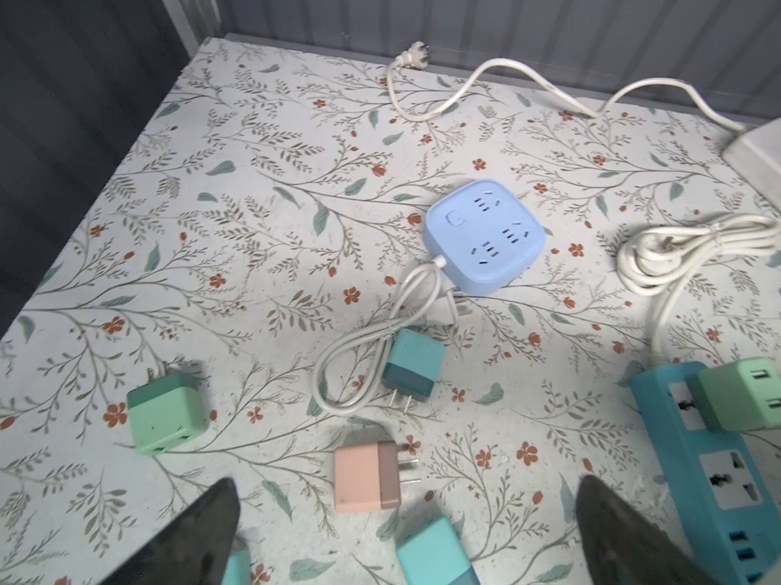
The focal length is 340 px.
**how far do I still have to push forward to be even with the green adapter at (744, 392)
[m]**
0.114 m or so.

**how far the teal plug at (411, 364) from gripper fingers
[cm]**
I'd put it at 17.8 cm.

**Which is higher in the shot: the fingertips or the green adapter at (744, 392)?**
The green adapter at (744, 392) is higher in the shot.

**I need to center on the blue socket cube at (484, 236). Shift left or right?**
Confirmed: right.

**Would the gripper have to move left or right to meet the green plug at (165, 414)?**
Left, no doubt.

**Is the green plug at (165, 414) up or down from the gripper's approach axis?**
To aim directly at the green plug at (165, 414), the end effector must shift, in its own frame, down.

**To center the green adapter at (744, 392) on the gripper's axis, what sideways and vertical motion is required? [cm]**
The gripper should go 22.9 cm to the right and 6.5 cm down.

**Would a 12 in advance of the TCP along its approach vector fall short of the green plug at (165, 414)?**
No

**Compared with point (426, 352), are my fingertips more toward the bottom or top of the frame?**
The fingertips are closer to the bottom edge than point (426, 352).

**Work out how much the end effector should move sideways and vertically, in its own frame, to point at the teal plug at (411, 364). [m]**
To center the teal plug at (411, 364) on the tool axis, the gripper moves 0.007 m to the right and 0.076 m down.

